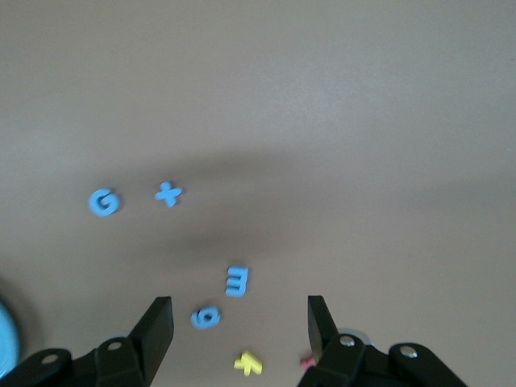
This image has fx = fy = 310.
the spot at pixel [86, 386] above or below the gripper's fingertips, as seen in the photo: below
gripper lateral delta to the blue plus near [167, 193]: 0.096 m left
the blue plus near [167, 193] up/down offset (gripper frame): 0.037 m up
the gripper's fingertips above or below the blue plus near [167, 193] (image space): below
